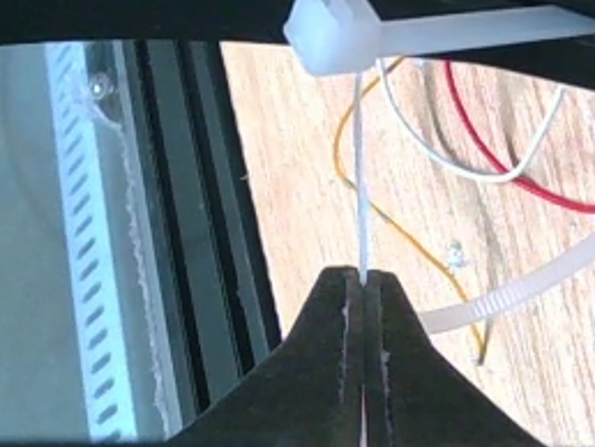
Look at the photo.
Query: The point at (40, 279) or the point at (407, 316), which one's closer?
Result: point at (407, 316)
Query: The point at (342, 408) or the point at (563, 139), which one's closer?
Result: point at (342, 408)
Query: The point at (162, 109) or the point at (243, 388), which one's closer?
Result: point at (243, 388)
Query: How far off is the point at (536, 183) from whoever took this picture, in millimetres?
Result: 230
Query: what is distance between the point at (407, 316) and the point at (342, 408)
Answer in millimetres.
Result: 32
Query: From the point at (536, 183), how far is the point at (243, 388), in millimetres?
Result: 153
